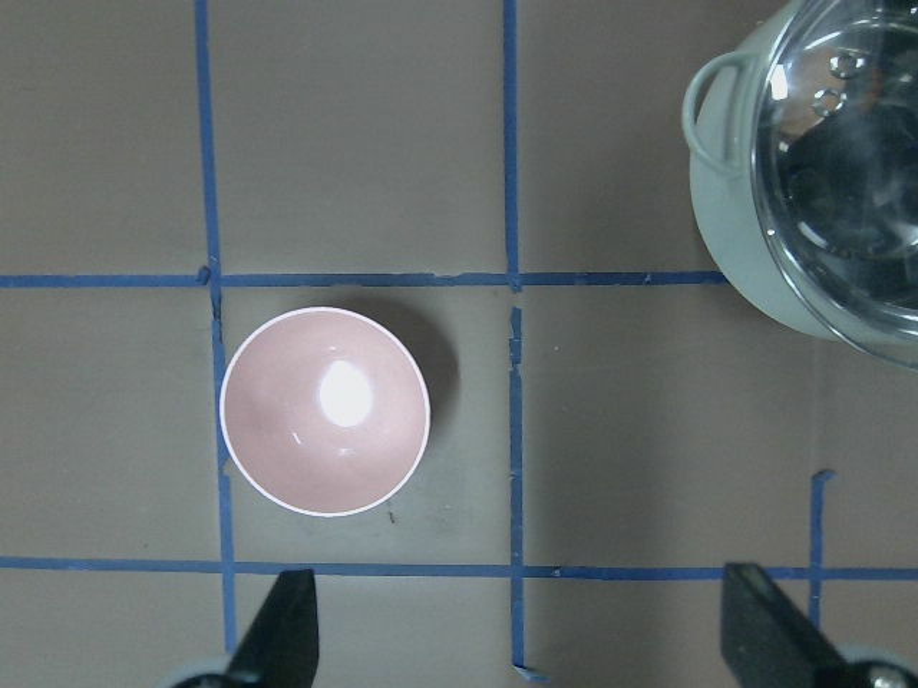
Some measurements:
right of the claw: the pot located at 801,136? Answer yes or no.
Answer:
Yes
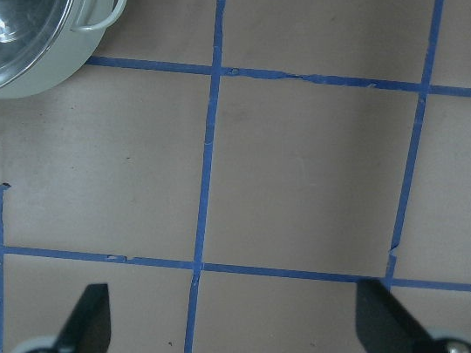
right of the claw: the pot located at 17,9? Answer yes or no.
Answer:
No
